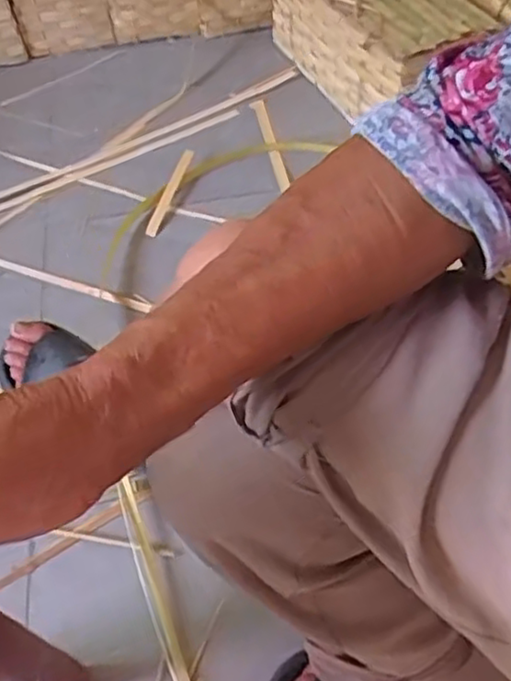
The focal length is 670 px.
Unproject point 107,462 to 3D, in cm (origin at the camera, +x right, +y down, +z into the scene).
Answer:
(-5.5, 4.5, 25.3)

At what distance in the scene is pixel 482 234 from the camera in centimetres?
29.0

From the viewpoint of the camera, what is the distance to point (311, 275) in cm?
27.5

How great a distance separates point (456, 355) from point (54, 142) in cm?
104.1

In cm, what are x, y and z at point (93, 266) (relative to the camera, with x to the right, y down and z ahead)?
(-24.6, -11.4, 100.1)

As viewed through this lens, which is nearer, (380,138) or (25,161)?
(380,138)

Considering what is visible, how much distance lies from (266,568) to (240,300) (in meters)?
0.197

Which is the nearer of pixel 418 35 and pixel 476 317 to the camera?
pixel 476 317

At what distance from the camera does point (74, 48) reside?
4.296ft

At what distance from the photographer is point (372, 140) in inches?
11.40

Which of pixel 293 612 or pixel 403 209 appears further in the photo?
pixel 293 612

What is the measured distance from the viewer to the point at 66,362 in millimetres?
746

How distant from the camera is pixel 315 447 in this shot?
1.079ft

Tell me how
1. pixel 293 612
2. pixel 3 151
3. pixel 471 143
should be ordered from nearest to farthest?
pixel 471 143 < pixel 293 612 < pixel 3 151

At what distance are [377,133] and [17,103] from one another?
1.122 m

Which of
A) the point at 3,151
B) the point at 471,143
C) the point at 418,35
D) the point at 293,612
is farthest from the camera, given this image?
the point at 3,151

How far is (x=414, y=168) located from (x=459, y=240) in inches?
1.60

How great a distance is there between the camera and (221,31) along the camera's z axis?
128.4 centimetres

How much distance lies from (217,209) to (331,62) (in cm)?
31.4

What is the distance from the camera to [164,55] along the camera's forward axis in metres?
1.284

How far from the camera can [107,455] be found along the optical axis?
25.0 centimetres

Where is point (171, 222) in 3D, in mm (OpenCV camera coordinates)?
(-131, -185, 1032)

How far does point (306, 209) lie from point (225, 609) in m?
0.549
